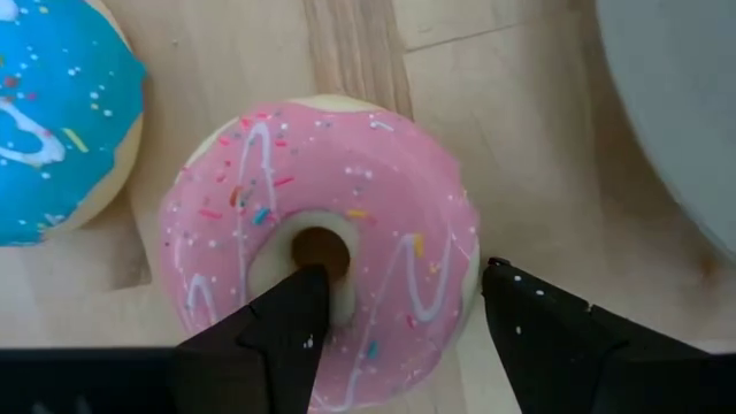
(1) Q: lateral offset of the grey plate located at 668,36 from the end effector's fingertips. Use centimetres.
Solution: Right by 5.7 cm.
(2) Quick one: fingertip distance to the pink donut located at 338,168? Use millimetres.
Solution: About 41 mm.
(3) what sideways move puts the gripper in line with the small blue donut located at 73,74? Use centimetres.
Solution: Left by 8.2 cm.
